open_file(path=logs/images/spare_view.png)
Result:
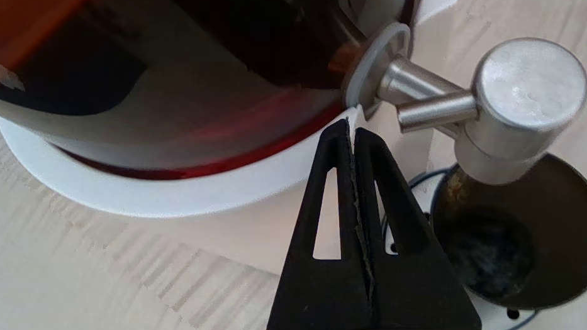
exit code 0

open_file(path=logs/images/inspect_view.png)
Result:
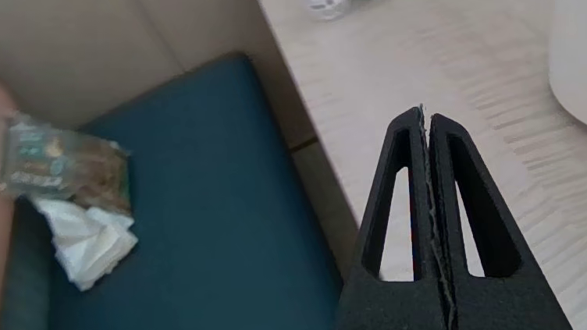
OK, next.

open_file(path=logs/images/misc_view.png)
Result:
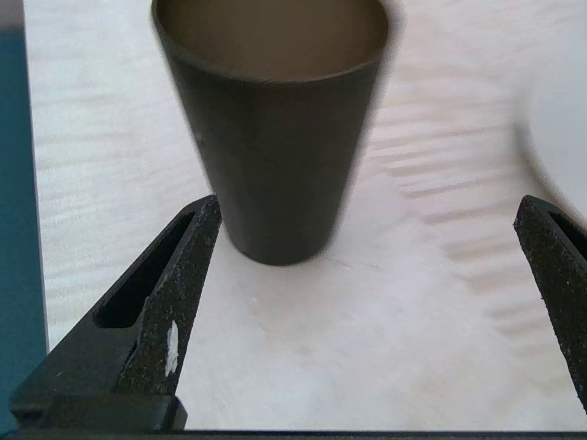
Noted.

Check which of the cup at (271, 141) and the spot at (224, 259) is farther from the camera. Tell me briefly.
The more distant is the spot at (224, 259).
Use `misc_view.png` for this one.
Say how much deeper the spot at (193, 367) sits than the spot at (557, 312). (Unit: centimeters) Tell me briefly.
8cm behind.
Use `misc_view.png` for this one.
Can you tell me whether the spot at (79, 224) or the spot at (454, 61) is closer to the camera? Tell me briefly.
the spot at (79, 224)
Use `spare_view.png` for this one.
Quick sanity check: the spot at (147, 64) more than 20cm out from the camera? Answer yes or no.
no
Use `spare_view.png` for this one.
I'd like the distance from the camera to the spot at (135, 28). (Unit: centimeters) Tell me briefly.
9cm.
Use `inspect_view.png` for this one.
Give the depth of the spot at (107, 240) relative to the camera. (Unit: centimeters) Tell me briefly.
Looks like 104cm.
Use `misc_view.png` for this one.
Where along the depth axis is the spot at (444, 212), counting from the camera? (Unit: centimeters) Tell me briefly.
Looks like 22cm.
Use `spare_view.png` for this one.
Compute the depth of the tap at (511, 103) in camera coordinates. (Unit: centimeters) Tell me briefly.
The camera is 9cm from the tap at (511, 103).
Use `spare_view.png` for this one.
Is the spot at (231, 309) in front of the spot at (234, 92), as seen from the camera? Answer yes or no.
no
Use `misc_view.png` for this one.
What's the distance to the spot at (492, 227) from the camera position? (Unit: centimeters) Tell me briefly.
It's about 21cm away.
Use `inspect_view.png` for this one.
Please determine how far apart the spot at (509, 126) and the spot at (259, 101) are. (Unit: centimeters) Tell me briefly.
Looks like 78cm.
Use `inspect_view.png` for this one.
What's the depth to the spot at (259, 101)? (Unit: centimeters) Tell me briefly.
Close to 126cm.
